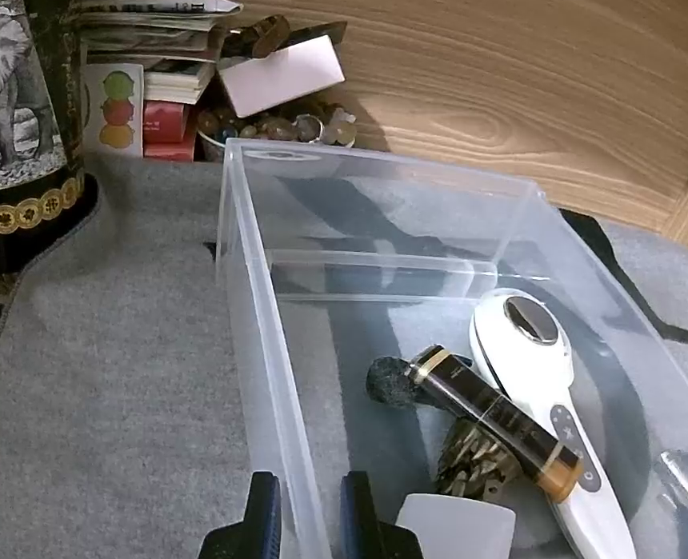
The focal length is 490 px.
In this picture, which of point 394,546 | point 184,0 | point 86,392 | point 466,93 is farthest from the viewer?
point 466,93

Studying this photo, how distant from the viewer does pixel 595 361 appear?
20.2cm

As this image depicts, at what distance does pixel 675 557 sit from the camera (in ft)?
0.470

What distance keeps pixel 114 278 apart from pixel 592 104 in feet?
1.414

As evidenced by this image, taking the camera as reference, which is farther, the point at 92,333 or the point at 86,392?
the point at 92,333

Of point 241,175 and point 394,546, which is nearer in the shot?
point 394,546

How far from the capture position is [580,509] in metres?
0.162

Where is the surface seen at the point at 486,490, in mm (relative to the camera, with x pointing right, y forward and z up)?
(52, 159, -73)

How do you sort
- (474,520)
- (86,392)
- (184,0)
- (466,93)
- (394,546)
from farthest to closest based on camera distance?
(466,93)
(184,0)
(86,392)
(474,520)
(394,546)

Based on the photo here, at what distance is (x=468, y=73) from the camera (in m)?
0.381

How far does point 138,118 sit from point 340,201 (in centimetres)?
12.5

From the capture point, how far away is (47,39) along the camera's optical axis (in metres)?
0.151

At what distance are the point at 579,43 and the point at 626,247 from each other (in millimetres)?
188

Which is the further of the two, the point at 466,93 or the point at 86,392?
the point at 466,93

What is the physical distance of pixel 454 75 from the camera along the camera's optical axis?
380mm

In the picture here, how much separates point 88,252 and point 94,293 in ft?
0.071

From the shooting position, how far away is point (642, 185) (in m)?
0.470

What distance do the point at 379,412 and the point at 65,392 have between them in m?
0.132

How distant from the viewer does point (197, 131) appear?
0.931ft

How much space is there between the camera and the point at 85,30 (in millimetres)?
204

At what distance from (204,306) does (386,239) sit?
9.7 centimetres

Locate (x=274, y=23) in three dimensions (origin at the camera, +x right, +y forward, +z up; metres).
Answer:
(-0.040, 0.275, 0.162)

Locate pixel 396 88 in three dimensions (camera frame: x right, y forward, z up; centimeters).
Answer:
(4.4, 38.1, 15.8)
